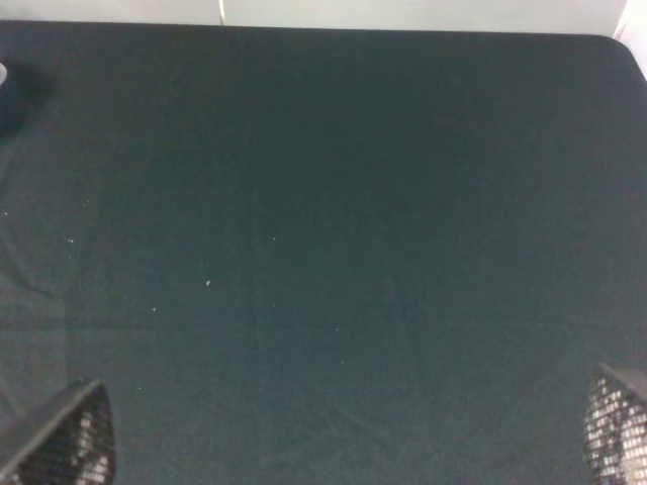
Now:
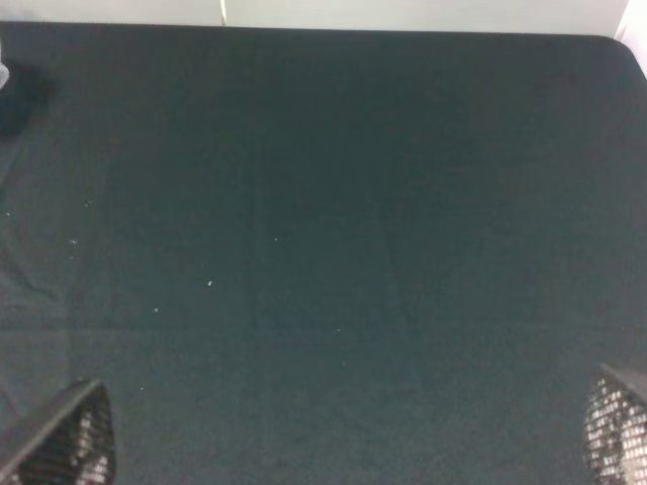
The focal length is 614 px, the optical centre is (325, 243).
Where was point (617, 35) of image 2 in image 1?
[615, 35]
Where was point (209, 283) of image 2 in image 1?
[207, 283]
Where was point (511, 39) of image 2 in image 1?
[509, 39]
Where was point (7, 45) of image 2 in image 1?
[5, 45]
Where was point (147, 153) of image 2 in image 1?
[145, 152]
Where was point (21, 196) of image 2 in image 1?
[19, 195]
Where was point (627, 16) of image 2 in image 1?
[626, 15]
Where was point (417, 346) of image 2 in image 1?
[415, 345]
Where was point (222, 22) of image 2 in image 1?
[221, 22]
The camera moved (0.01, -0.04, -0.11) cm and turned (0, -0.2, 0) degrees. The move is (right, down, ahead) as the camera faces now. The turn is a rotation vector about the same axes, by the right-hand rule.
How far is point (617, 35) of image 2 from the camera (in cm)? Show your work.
In image 1: (615, 35)
Lens distortion: small
Without the rotation = (615, 35) rotated by (0, 0.2, 0) degrees = (618, 35)
Disparity in x = 618 - 617 = 1 px, too small to triangulate
Depth ~ 65.2 cm
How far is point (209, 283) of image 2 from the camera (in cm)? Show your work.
In image 1: (207, 283)
Lens distortion: small
Without the rotation = (207, 283) rotated by (0, 0.2, 0) degrees = (209, 283)
Disparity in x = 209 - 209 = 0 px, too small to triangulate
Depth ~ 44.0 cm
